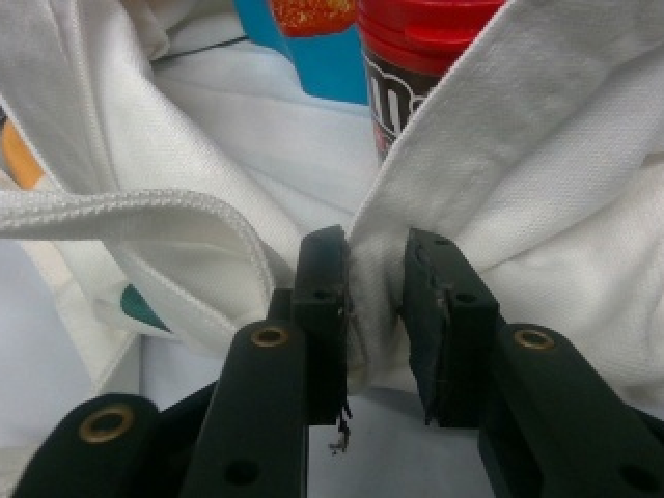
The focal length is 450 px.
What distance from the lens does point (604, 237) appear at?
0.332ft

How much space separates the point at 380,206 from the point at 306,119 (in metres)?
0.119

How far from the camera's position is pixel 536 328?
7.3 centimetres

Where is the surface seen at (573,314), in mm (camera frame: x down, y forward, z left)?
(14, 95, -51)

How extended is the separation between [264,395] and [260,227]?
0.175 feet

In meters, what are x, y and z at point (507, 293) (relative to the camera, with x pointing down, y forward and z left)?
(0.009, 0.093, -0.036)

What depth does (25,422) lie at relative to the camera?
5.31 inches

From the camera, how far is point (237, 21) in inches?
9.78

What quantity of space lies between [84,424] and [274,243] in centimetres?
5.5

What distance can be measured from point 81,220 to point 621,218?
10.8 centimetres

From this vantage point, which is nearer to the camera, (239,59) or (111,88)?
(111,88)

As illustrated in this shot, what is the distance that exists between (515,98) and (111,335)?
13.3cm

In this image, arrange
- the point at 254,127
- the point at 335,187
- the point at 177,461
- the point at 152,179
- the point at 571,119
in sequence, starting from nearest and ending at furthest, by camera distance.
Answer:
the point at 177,461, the point at 571,119, the point at 152,179, the point at 335,187, the point at 254,127

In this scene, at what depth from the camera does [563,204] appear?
9.4cm

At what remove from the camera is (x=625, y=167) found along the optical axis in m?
0.086

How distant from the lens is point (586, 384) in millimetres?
60

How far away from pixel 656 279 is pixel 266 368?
8.3cm

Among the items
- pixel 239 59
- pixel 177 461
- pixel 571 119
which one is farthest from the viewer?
pixel 239 59

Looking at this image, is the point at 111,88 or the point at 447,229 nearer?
the point at 447,229

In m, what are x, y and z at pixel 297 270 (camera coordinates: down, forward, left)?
(0.004, 0.080, 0.006)

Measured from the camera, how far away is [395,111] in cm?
11.1

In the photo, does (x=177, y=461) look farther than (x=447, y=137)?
No

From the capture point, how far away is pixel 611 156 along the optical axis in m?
0.086
